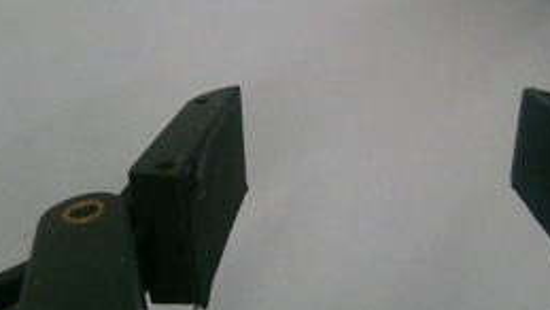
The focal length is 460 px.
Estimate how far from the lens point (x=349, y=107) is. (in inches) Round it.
8 inches

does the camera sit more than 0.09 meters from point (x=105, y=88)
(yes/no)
yes

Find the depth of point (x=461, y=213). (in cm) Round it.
20 centimeters

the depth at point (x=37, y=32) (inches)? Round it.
7 inches

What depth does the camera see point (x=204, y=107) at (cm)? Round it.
9 centimeters

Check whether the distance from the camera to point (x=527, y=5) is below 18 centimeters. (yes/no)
no

